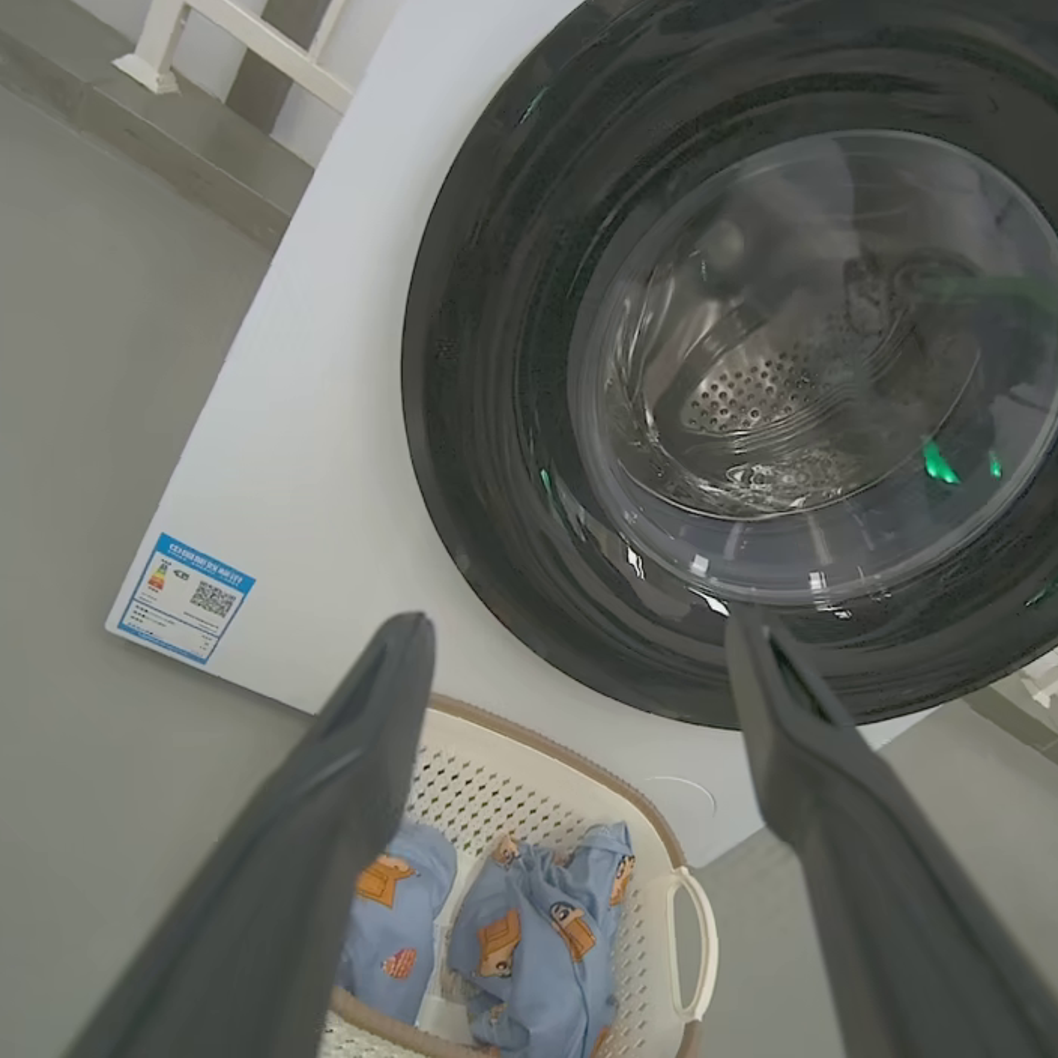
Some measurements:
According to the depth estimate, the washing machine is 44.4 cm from the camera.
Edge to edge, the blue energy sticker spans 6.6 cm.
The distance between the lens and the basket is 56.8 cm.
